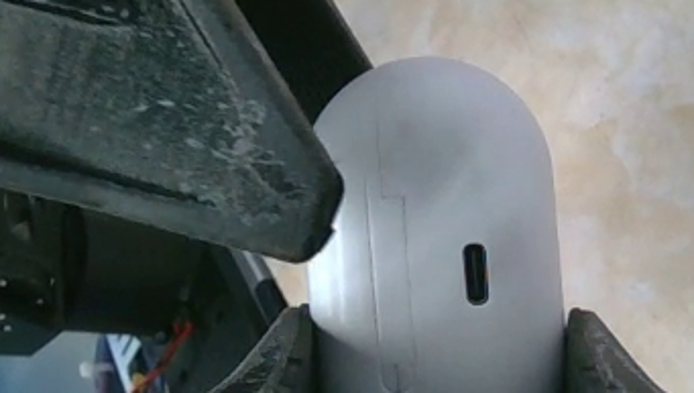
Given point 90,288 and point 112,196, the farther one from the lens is point 90,288.
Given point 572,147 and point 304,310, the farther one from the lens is point 572,147.
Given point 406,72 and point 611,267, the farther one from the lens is point 611,267.
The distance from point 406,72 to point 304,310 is 0.040 meters.
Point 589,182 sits 0.284 meters from the camera.
